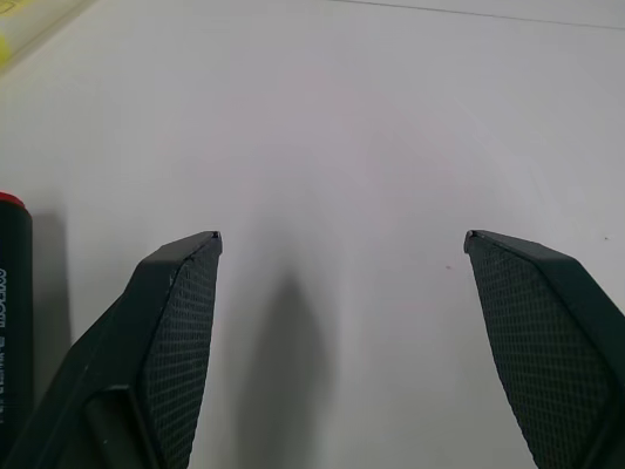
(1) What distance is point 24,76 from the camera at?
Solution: 0.180 meters
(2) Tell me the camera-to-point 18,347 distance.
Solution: 0.110 meters
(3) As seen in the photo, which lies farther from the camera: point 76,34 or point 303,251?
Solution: Point 76,34
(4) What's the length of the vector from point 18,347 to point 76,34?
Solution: 0.160 meters
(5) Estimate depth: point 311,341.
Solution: 0.131 meters
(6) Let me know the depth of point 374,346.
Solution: 0.132 meters
